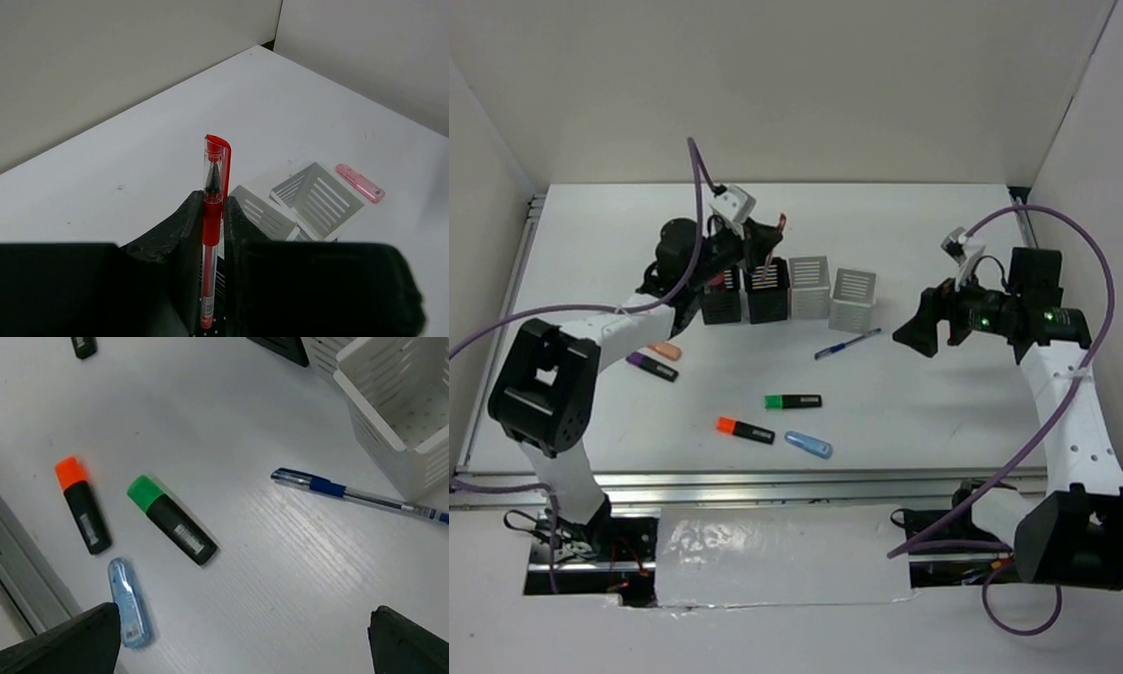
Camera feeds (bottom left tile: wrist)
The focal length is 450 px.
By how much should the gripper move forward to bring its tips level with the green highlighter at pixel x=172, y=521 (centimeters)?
19.8 centimeters.
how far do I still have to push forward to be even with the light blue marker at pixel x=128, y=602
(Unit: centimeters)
14.3 centimeters.
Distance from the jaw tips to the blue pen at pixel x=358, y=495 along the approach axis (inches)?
7.4 inches.
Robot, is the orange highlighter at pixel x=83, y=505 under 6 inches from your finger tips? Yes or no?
No.
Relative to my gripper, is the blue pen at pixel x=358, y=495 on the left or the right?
Right.
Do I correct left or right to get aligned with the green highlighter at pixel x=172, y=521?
Left.
